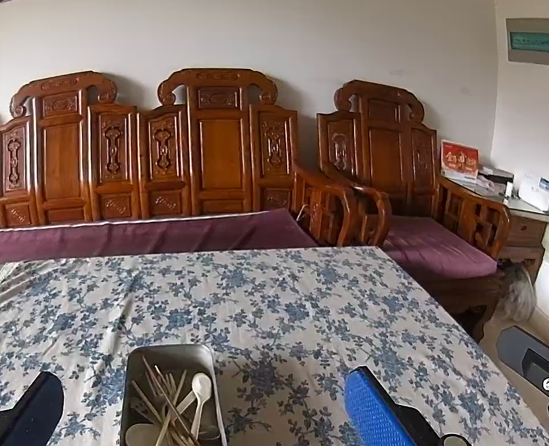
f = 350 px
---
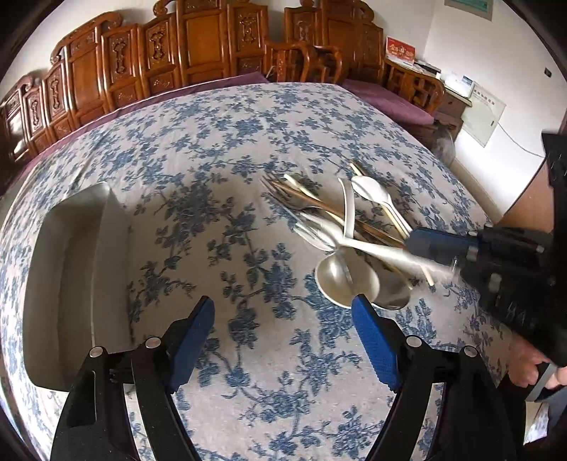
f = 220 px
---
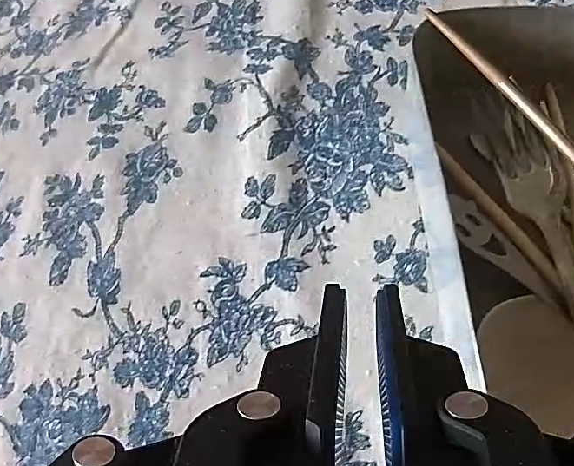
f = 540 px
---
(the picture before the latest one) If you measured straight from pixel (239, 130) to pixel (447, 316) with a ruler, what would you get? The distance of pixel (239, 130) from pixel (447, 316) is about 392 mm.
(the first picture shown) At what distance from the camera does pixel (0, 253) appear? Pixel (0, 253) lies at roughly 1022 mm from the camera.
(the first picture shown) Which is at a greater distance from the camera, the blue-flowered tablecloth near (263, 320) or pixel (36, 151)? Of the blue-flowered tablecloth near (263, 320) and pixel (36, 151), the one with the larger depth is pixel (36, 151).
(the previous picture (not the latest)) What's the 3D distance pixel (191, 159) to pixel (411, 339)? distance from pixel (191, 159) to pixel (411, 339) is roughly 317 mm
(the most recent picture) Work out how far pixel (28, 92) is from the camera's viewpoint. Relative to the camera, pixel (28, 92) sits at a depth of 290 mm.
